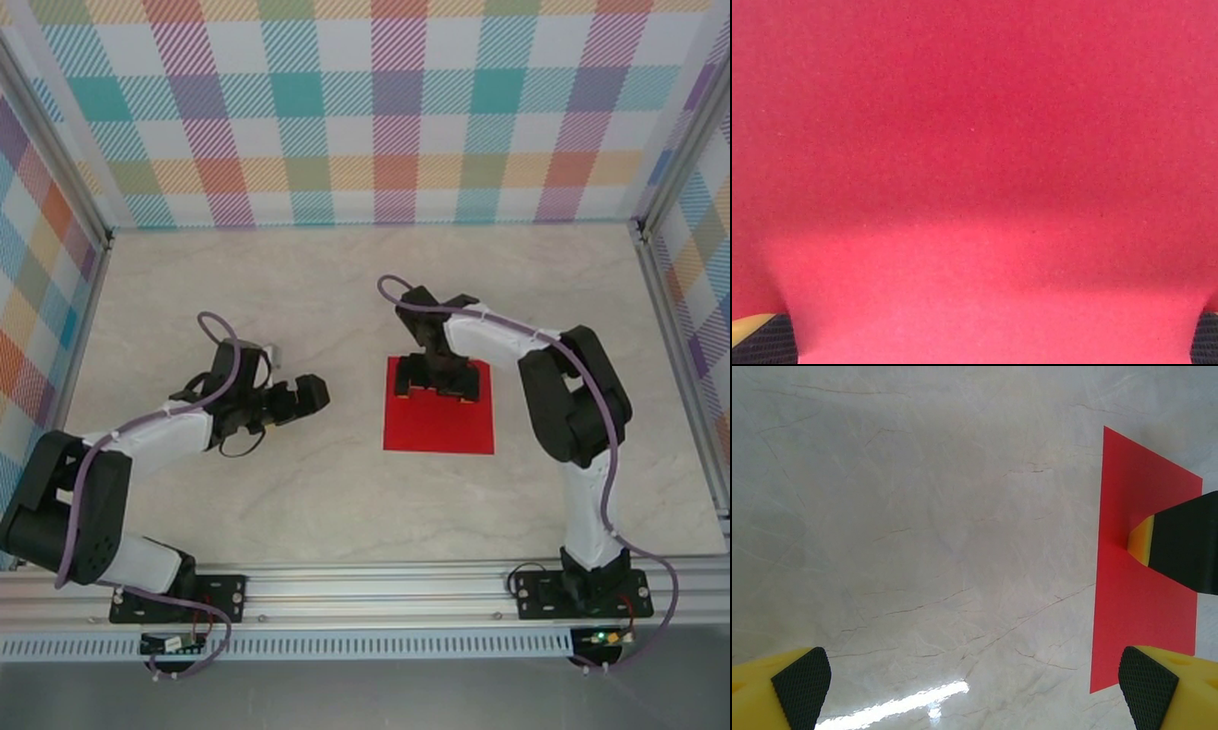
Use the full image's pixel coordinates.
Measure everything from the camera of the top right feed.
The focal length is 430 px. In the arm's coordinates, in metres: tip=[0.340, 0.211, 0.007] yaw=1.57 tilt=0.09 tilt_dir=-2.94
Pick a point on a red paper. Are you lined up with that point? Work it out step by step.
Red paper: pixel (993, 127)
Spot straight below the gripper: (995, 334)
Offset right in the image ≈ 0.000 m
Offset up in the image ≈ 0.047 m
Image right, in the arm's axes = (cos(yaw), sin(yaw)) = (cos(1.57), sin(1.57)) = (0.001, 1.000)
Image up, in the arm's axes = (-sin(yaw), cos(yaw)) = (-1.000, 0.001)
Move = offset right × image right + offset up × image up = 0.000 × (0.001, 1.000) + 0.047 × (-1.000, 0.001) = (-0.047, 0.000) m
Target = tip + move = (0.340, 0.211) + (-0.047, 0.000) = (0.293, 0.211) m
Length of the move = √((-0.047)² + 0.000²) = 0.047 m
Lined up (within 0.02 m)? 0.047 ≥ 0.02, so no
